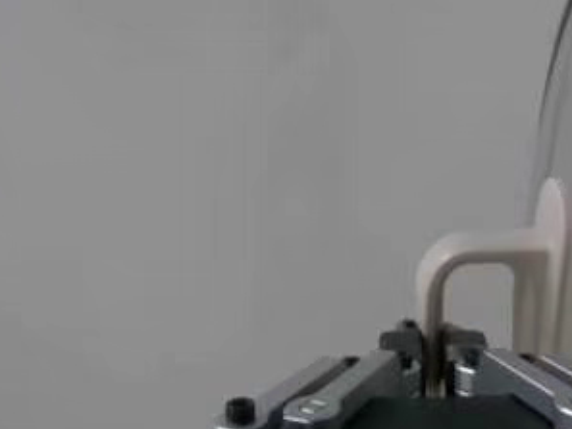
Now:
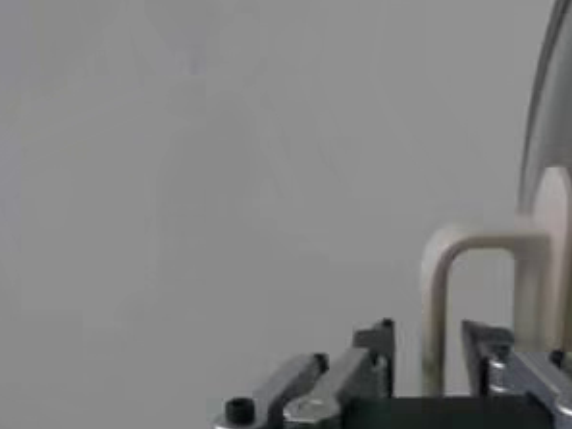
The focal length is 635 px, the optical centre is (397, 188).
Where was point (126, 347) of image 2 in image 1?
[196, 323]
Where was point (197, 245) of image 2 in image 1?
[273, 229]
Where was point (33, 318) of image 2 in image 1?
[110, 288]
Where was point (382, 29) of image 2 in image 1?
[470, 30]
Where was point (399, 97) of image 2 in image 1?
[482, 98]
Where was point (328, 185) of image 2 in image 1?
[405, 180]
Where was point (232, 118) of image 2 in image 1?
[316, 107]
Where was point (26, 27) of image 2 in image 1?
[127, 7]
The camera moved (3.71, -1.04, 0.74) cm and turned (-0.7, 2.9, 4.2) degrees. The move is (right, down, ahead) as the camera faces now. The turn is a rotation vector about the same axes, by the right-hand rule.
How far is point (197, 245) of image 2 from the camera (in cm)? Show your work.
Same point in image 1: (273, 229)
Lens distortion: small
Corrected for the turn = (273, 229) rotated by (0.7, -2.9, -4.2) degrees = (243, 232)
Shift in x = 243 − 197 = 46 px
Pixels from centre = 243 − 397 = -154 px
Depth = (focal length × move right − pixels from centre × move ahead) / shift = (635 × 3.71 − (-154) × 0.74) / 46 = (2355.85 − (-113.96)) / 46 = 2469.81 / 46 = 53.7 cm
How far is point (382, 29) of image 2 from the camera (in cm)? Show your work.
Same point in image 1: (470, 30)
Lens distortion: small
Corrected for the turn = (470, 30) rotated by (0.7, -2.9, -4.2) degrees = (426, 19)
Shift in x = 426 − 382 = 44 px
Pixels from centre = 426 − 397 = 29 px
Depth = (focal length × move right − pixels from centre × move ahead) / shift = (635 × 3.71 − 29 × 0.74) / 44 = (2355.85 − 21.46) / 44 = 2334.39 / 44 = 53.1 cm
